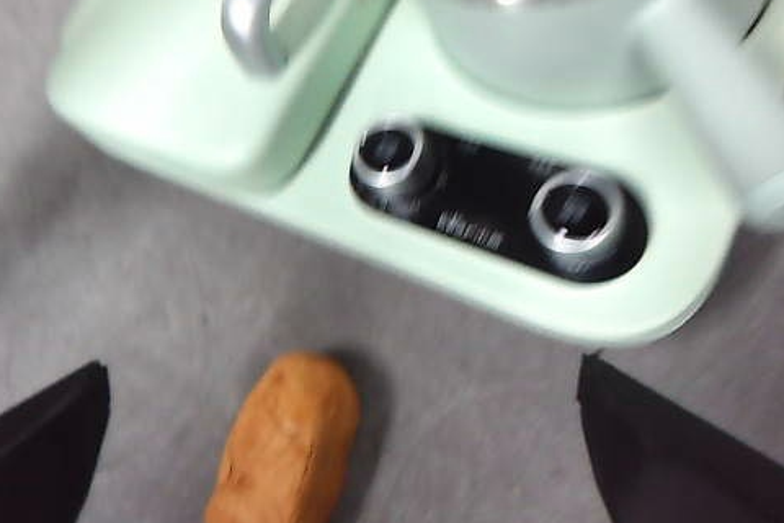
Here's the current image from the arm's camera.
[INFO] gripper line-up move for the potato (centimetres): left by 2.6 / down by 14.4
[INFO] distance camera to the knob at column 579, row 208 (centimetres): 28.4
[INFO] forward gripper travel left to the potato (centimetres): 15.1
